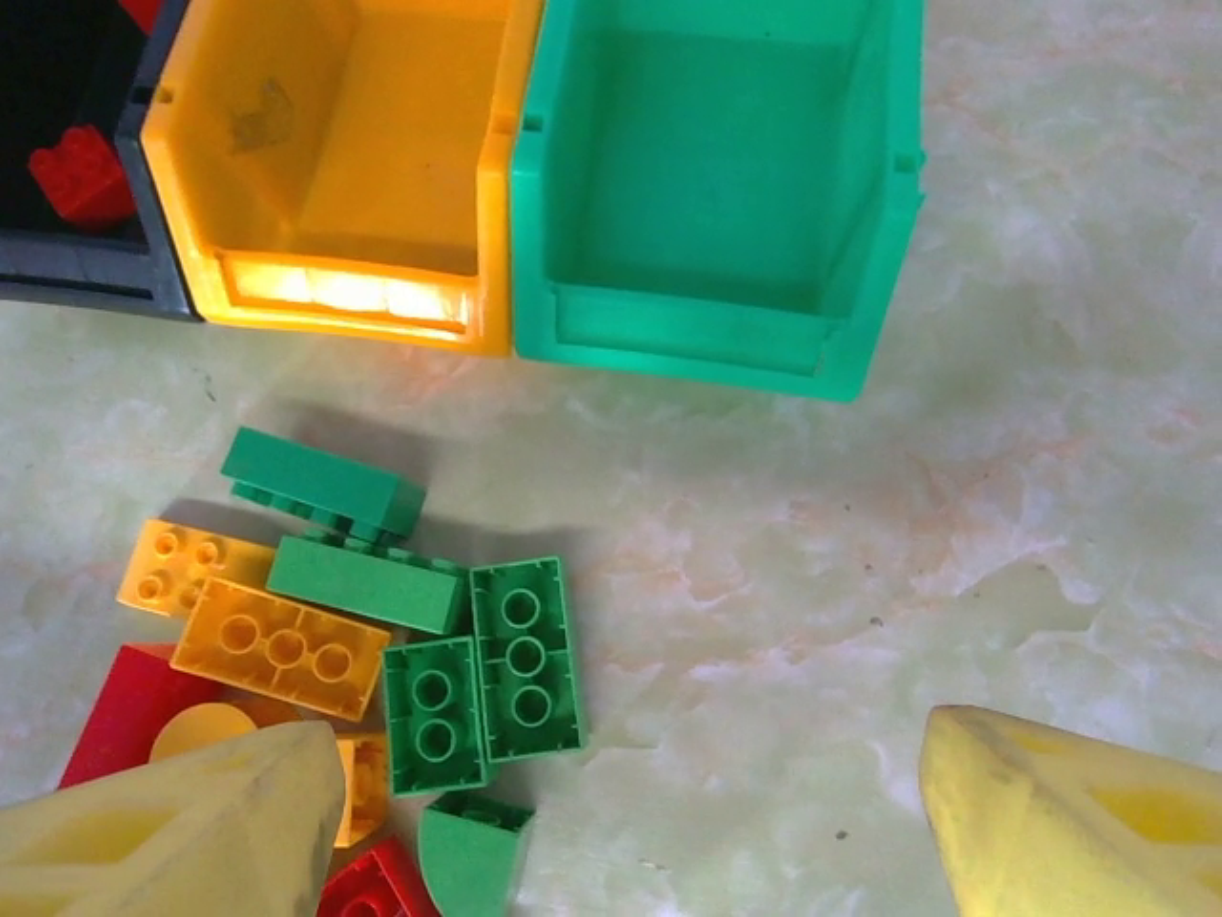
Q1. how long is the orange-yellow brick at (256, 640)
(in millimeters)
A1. 64 millimeters.

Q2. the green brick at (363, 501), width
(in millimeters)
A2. 23 millimeters.

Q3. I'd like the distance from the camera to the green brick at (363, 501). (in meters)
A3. 0.254 meters.

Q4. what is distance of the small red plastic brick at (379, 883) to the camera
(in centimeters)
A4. 23.4 centimeters.

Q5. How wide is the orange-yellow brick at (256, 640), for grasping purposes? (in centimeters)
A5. 3.1 centimeters.

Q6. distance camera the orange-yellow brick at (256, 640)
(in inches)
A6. 9.8 inches.

